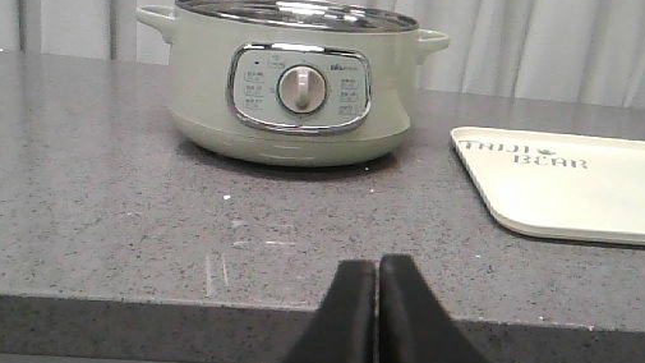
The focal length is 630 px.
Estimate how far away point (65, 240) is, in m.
0.414
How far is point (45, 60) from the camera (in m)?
0.896
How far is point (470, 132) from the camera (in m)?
0.727
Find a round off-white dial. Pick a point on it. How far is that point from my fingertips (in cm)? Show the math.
Where the fingertips would meet: at (372, 297), depth ≈ 12.0 cm
Round off-white dial: at (303, 90), depth ≈ 50.9 cm
Ahead = object depth - fingertip depth = 50.9 - 12.0 = 38.9 cm
Right of the fingertips ≈ -5.5 cm
Down from the fingertips ≈ -7.0 cm
Straight-line distance = sqrt(ahead^2 + right^2 + down^2) = sqrt(38.9^2 + (-5.5)^2 + (-7.0)^2) = 39.9 cm
